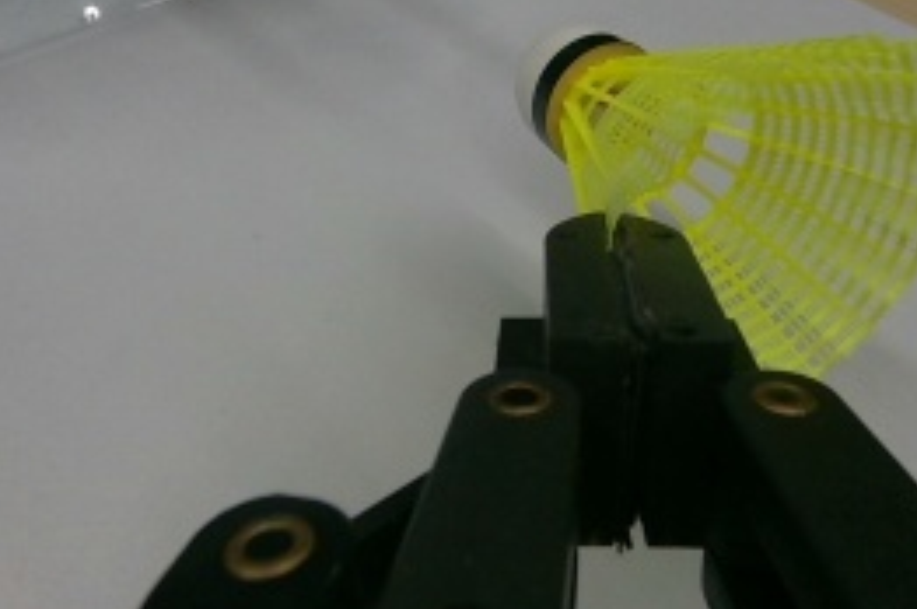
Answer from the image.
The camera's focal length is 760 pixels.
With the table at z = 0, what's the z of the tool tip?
5.8 cm
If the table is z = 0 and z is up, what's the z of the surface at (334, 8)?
0.0 cm
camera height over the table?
14.5 cm
